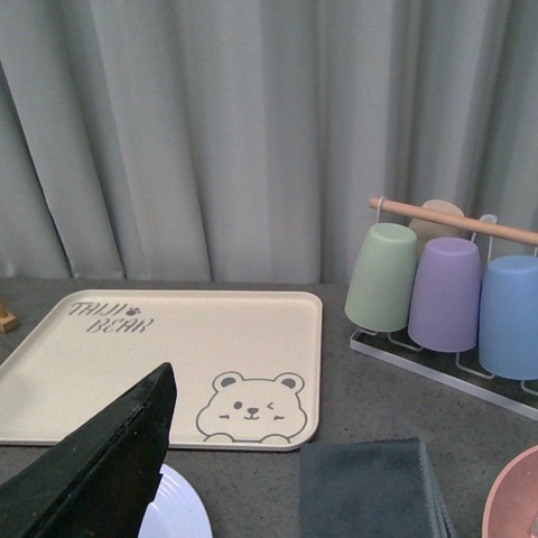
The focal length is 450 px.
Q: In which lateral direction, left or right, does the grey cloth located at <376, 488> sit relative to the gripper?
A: Right.
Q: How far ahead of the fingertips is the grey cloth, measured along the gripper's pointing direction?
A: 16.6 cm.
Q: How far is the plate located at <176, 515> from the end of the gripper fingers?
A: 32.2 cm.
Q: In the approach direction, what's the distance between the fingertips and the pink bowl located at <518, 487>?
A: 12.3 cm.
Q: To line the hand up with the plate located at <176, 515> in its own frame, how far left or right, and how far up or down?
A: Left by 11.6 cm, down by 27.0 cm.
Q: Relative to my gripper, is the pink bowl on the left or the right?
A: Right.
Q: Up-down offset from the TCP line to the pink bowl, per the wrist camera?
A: Down by 22.1 cm.
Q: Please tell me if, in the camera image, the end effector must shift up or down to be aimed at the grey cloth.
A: Down.
